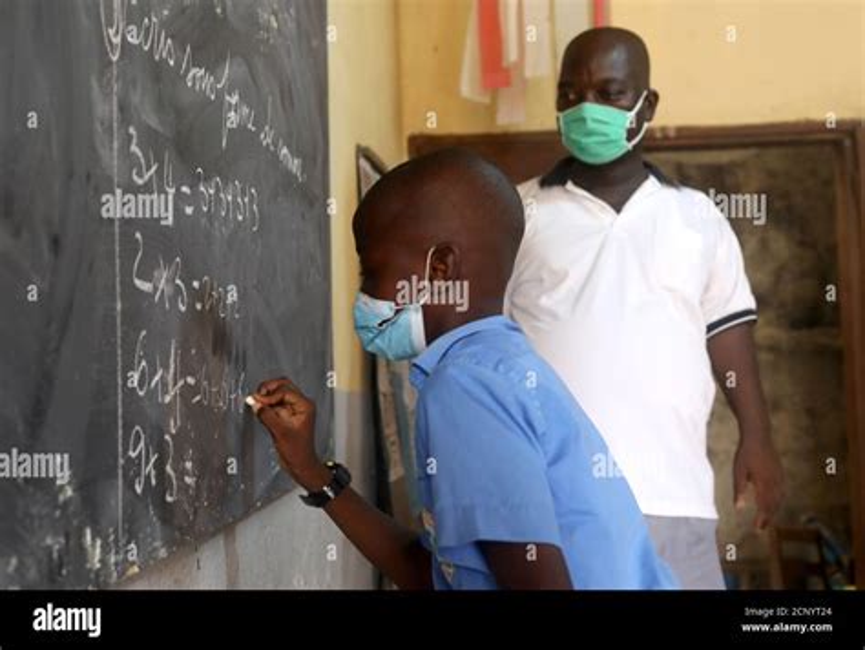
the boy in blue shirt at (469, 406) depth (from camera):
2.0 m
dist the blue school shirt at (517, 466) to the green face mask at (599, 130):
0.9 m
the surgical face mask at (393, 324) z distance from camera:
2.1 m
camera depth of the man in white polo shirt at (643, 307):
2.7 m
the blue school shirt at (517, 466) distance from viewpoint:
2.0 m
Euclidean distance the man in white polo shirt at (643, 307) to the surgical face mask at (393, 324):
0.7 m
